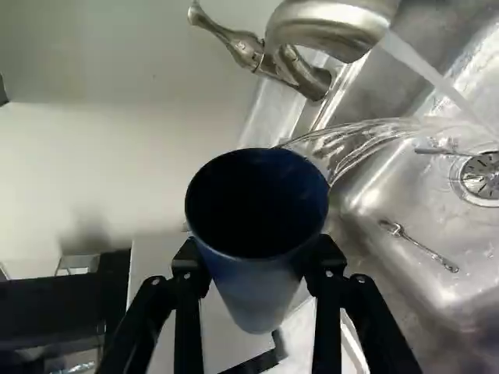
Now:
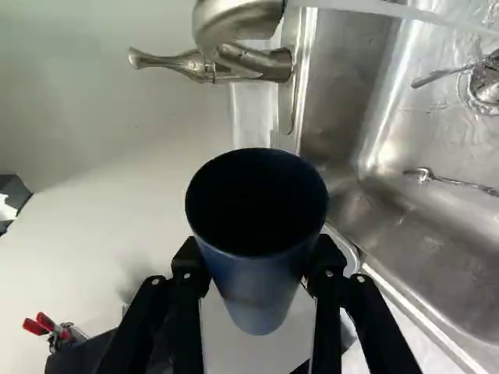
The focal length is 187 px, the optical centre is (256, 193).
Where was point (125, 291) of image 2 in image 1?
[67, 242]
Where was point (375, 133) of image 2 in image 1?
[369, 178]
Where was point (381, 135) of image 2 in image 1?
[373, 182]
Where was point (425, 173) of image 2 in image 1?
[397, 228]
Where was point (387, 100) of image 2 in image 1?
[390, 154]
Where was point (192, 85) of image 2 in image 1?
[229, 64]
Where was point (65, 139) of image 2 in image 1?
[71, 58]
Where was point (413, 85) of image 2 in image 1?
[416, 150]
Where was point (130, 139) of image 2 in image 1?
[141, 89]
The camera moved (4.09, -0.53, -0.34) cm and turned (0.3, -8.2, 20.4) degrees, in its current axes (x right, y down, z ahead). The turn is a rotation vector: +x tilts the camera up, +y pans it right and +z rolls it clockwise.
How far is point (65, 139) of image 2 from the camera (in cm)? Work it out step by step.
In image 1: (71, 58)
Lens distortion: too large to triangulate
Estimated depth ≈ 34.0 cm
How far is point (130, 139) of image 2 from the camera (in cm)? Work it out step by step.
In image 1: (141, 89)
Lens distortion: small
With the camera's turn undone = (141, 89) rotated by (-0.3, 8.2, -20.4) degrees = (149, 137)
Shift in x = 149 − 130 = 19 px
Pixels from centre = 149 − 256 = -107 px
Depth = (focal length × move right − pixels from centre × move ahead) ÷ shift = (187 × 4.09 − (-107) × (-0.34)) ÷ 19 = (764.83 − 36.38) ÷ 19 = 728.45 ÷ 19 = 38.3 cm
